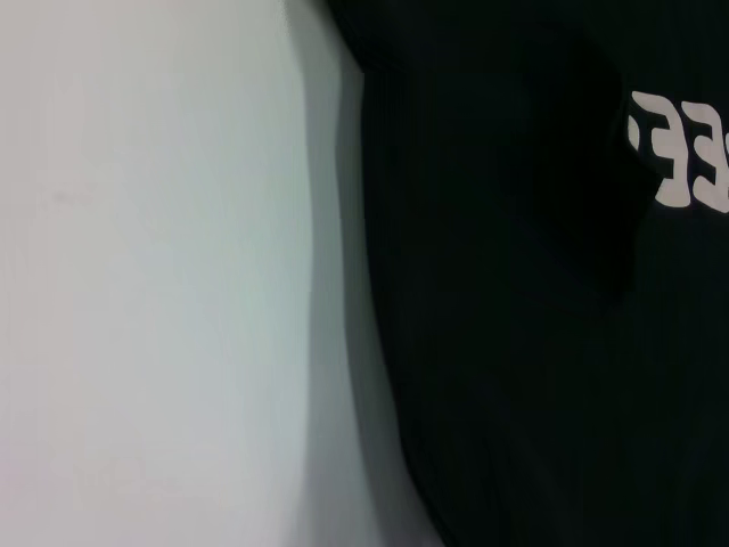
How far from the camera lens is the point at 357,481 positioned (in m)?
0.191

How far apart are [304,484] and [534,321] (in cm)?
10.4

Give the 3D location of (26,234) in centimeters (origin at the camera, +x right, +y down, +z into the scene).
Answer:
(-7.2, -0.9, 15.3)

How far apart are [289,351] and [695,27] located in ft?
0.944

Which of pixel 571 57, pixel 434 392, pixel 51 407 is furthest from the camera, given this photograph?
pixel 571 57

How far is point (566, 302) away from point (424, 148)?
8.1 cm

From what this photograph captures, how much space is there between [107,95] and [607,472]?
0.206 metres

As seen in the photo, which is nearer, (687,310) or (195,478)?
(195,478)

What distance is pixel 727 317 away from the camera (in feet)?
1.032

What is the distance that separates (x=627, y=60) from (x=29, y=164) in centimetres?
25.5

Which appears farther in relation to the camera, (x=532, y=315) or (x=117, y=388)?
(x=532, y=315)

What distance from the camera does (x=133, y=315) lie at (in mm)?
163

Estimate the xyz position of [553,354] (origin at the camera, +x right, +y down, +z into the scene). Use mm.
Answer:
(69, 27, 245)

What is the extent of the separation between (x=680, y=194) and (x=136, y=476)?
259mm

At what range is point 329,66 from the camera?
21.4 centimetres

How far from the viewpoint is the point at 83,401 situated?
15.4 centimetres

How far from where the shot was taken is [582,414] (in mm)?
248

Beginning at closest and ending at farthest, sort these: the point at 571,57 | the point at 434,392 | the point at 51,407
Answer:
the point at 51,407 → the point at 434,392 → the point at 571,57

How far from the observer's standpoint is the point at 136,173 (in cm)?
17.0

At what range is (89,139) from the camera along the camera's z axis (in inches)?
6.52

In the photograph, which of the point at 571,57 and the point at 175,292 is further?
the point at 571,57

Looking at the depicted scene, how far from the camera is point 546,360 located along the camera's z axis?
242mm

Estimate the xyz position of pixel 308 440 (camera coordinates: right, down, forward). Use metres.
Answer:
(-0.013, 0.043, 0.184)
